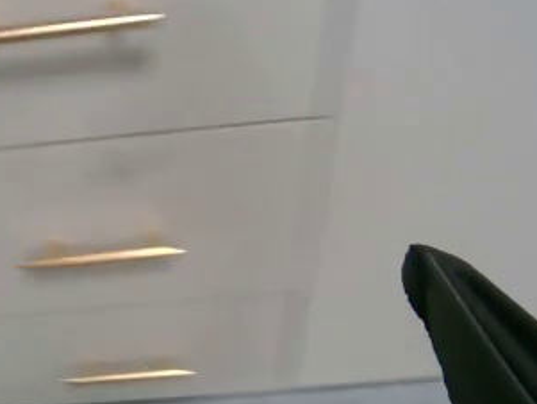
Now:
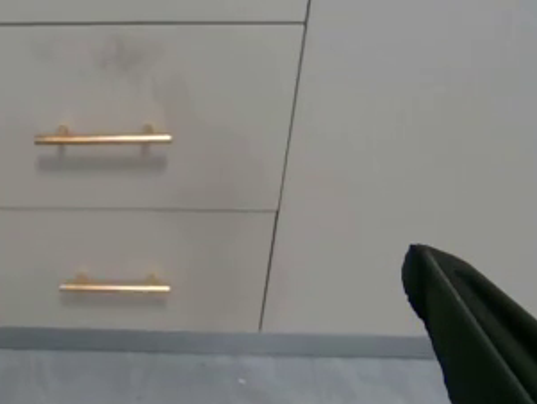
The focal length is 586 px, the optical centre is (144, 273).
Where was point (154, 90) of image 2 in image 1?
[152, 199]
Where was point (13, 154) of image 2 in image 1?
[1, 271]
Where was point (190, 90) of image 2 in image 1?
[192, 195]
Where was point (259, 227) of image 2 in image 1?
[276, 306]
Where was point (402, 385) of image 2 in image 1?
out of view
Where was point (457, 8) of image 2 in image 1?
[495, 89]
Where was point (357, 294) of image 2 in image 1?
[382, 346]
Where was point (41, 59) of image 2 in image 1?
[21, 185]
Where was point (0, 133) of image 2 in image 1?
out of view
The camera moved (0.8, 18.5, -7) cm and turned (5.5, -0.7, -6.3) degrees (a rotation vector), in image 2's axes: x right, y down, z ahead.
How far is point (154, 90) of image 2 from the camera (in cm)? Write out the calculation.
In image 1: (152, 199)
Lens distortion: small
With the camera's turn undone = (152, 199) rotated by (-5.5, 0.7, 6.3) degrees = (164, 257)
Disparity in y = 257 - 90 = 167 px
Pixels from centre = 257 - 273 = -16 px
Depth = (focal length * move down - pixels from centre * move ahead) / disparity = (586 * 18.5 - (-16) * (-7)) / 167 = (10841 - 112) / 167 = 10729 / 167 = 64.2 cm
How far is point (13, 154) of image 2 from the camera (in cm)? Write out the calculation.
In image 1: (1, 271)
Lens distortion: small
With the camera's turn undone = (1, 271) rotated by (-5.5, 0.7, 6.3) degrees = (6, 312)
Disparity in y = 312 - 154 = 158 px
Pixels from centre = 312 - 273 = 39 px
Depth = (focal length * move down - pixels from centre * move ahead) / disparity = (586 * 18.5 - 39 * (-7)) / 158 = (10841 - (-273)) / 158 = 11114 / 158 = 70.3 cm
